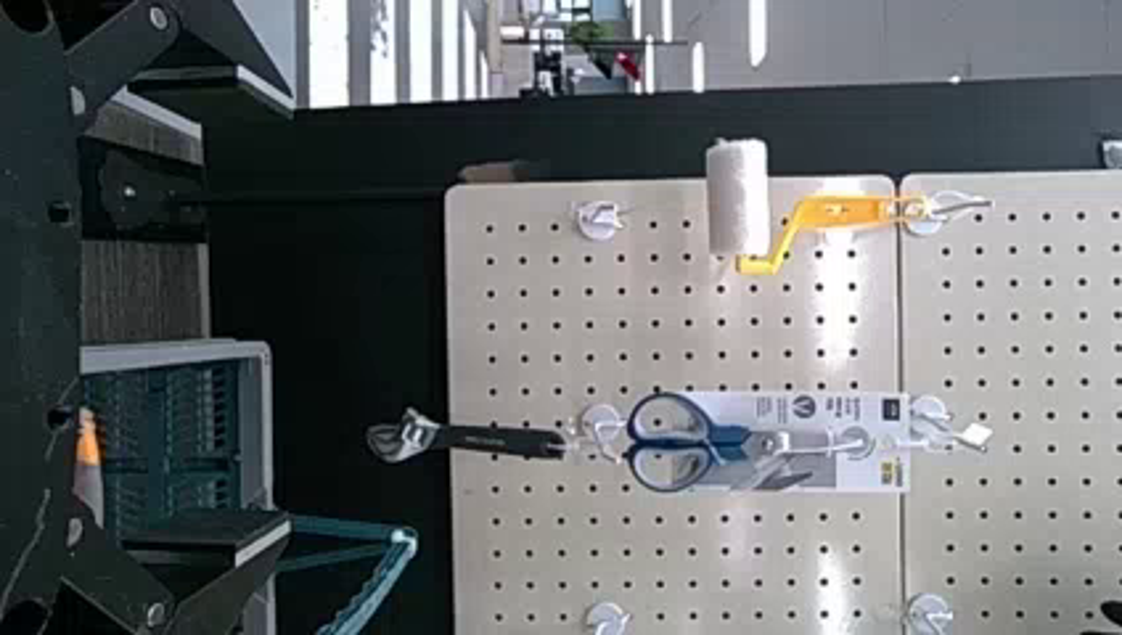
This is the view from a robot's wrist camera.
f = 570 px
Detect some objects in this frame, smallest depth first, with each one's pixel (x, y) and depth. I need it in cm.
1. yellow paint roller: [736, 170]; 39.9 cm
2. blue-handled scissors: [676, 443]; 41.5 cm
3. white pegboard hook: [943, 207]; 49.6 cm
4. white pegboard hook: [930, 427]; 49.7 cm
5. white pegboard: [1012, 313]; 50.0 cm
6. white pegboard hook: [599, 427]; 50.1 cm
7. white pegboard hook: [602, 220]; 50.4 cm
8. white pegboard: [546, 324]; 50.9 cm

